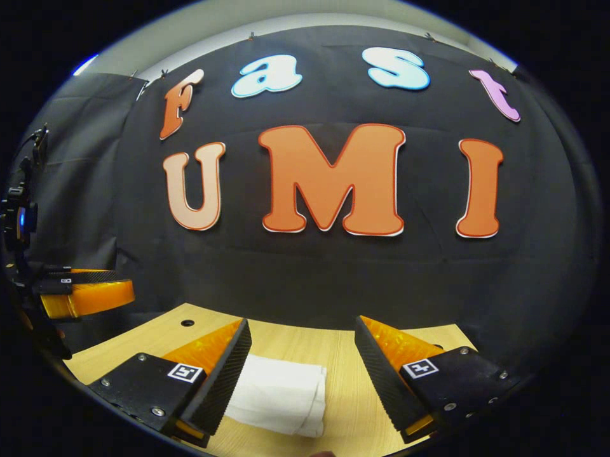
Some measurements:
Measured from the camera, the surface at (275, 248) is 53.3 centimetres away.
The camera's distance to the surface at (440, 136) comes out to 39.1 centimetres.
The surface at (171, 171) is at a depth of 53.3 centimetres.
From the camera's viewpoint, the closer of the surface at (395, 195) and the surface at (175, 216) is the surface at (395, 195).
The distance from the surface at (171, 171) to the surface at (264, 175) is 33.4 centimetres.
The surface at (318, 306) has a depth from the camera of 55.3 centimetres.
